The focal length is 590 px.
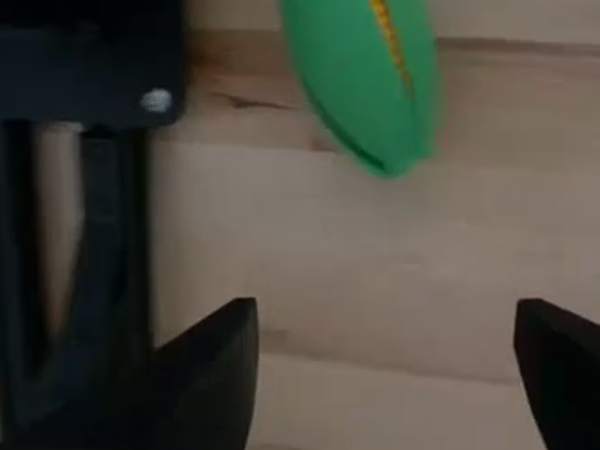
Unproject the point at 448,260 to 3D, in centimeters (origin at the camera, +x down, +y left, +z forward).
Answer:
(1.4, -6.1, 23.7)

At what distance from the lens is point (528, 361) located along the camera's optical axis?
99 mm

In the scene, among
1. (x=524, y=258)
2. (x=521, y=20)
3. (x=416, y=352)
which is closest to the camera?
(x=521, y=20)

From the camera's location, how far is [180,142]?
0.826 ft

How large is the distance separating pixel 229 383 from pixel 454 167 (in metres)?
0.164

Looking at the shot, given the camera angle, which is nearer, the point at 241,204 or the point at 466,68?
the point at 466,68

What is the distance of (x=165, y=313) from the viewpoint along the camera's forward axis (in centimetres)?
27.5

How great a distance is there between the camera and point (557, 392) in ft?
0.287

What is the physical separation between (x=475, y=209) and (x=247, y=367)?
15.6 cm

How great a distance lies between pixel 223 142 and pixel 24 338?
0.408 feet

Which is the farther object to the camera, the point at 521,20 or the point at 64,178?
the point at 64,178

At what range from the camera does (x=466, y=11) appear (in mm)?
212

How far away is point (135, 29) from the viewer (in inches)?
8.52

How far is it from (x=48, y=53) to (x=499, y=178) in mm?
177

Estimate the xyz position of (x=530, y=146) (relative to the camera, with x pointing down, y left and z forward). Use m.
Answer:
(-0.030, -0.088, 0.218)

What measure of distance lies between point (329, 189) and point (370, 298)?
1.96 inches

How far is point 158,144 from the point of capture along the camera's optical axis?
0.254m

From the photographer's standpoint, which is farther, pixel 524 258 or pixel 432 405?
pixel 432 405

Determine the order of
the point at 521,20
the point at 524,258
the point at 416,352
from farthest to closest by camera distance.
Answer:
the point at 416,352, the point at 524,258, the point at 521,20

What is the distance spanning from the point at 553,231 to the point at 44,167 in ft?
0.711

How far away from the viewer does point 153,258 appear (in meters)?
0.269

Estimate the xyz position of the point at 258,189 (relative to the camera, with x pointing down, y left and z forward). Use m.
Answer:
(-0.015, 0.017, 0.249)

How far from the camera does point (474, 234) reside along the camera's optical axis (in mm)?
232
